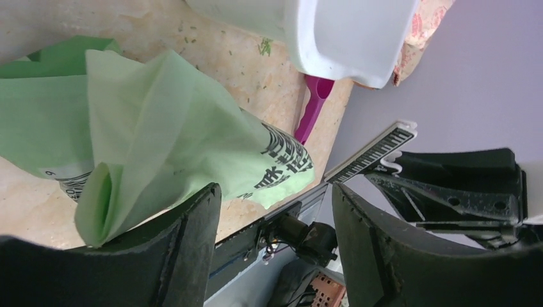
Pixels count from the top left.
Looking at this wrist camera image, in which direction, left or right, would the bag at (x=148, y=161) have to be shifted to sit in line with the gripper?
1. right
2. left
1
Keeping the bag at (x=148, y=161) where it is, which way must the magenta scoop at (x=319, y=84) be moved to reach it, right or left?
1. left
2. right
1
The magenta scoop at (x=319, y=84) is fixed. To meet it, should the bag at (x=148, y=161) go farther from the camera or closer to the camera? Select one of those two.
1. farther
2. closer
1
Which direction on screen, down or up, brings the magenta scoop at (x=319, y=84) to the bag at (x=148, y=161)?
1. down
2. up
1
